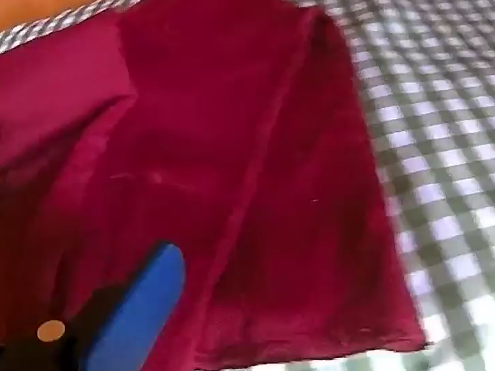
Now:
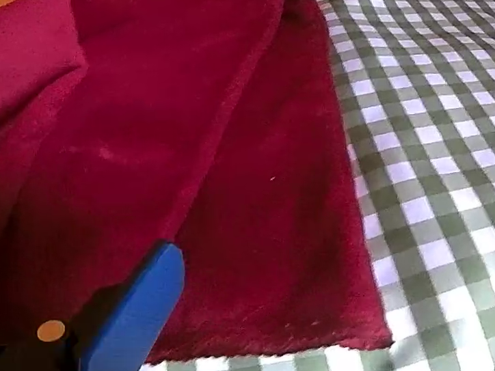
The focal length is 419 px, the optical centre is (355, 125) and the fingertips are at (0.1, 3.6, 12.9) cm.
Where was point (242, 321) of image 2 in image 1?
[298, 331]
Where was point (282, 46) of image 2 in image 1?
[311, 74]
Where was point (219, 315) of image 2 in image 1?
[277, 326]
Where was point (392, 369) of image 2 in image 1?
[428, 368]
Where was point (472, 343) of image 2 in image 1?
out of view
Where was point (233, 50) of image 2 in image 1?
[267, 78]
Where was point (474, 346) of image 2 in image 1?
out of view
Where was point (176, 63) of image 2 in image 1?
[210, 87]
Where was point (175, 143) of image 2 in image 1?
[222, 169]
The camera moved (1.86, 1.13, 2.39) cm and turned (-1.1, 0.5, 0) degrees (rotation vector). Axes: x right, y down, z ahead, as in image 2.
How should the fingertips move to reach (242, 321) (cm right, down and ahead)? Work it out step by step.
In image 1: (298, 331)
Lens distortion: too large to triangulate
Depth ≈ 17.5 cm
Right of the camera ≈ -5.3 cm
Down from the camera ≈ 9.2 cm
From the fingertips = (right, down, depth) − fingertips = (-5.3, 9.2, 17.5) − (0.1, 3.6, 12.9) = (-5.4, 5.6, 4.6) cm
Between the fingers? no
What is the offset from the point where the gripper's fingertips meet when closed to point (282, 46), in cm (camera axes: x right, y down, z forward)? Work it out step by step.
In image 1: (311, 74)
Lens distortion: too large to triangulate
Depth ≈ 32.9 cm
Right of the camera ≈ -5.9 cm
Down from the camera ≈ -6.3 cm
From the fingertips = (right, down, depth) − fingertips = (-5.9, -6.3, 32.9) − (0.1, 3.6, 12.9) = (-6.0, -9.9, 20.0) cm
Between the fingers? no
